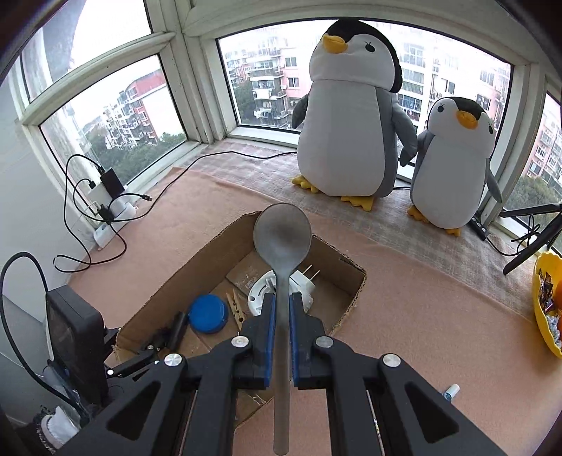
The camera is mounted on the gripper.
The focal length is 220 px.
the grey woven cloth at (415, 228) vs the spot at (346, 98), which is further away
the grey woven cloth at (415, 228)
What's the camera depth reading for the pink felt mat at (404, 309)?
23.2 cm
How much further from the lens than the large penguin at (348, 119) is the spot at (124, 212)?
14.0 cm
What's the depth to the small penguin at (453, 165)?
21.5 cm
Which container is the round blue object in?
The open cardboard box
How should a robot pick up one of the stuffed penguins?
Grip its soft body gently
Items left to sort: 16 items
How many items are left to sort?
16 items
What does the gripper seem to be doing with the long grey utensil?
Holding it over the box
